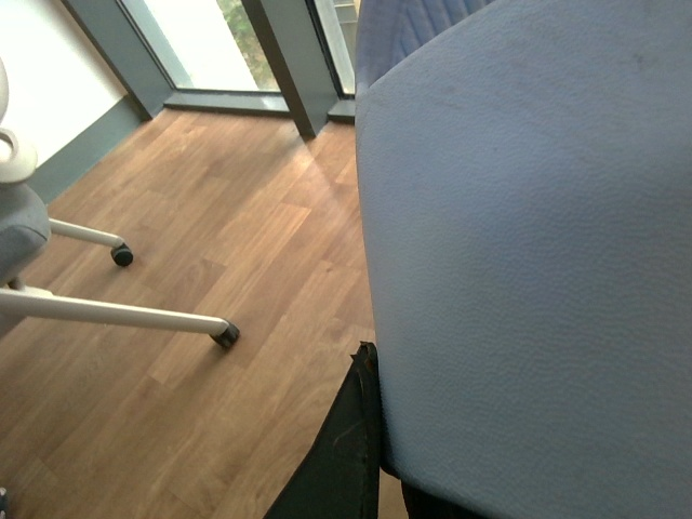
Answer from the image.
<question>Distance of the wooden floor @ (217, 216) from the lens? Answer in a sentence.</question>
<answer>Measured from the camera, the wooden floor @ (217, 216) is 127.1 cm away.</answer>
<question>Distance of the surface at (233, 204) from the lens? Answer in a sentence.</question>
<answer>Measured from the camera, the surface at (233, 204) is 128.4 cm away.</answer>
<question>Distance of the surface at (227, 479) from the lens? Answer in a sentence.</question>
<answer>Measured from the camera, the surface at (227, 479) is 78.4 cm away.</answer>
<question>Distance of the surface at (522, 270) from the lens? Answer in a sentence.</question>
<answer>Measured from the camera, the surface at (522, 270) is 6.3 cm away.</answer>
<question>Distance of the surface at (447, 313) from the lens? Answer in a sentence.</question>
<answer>Measured from the camera, the surface at (447, 313) is 6.8 cm away.</answer>
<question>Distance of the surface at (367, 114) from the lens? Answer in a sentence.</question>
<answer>Measured from the camera, the surface at (367, 114) is 8.3 cm away.</answer>
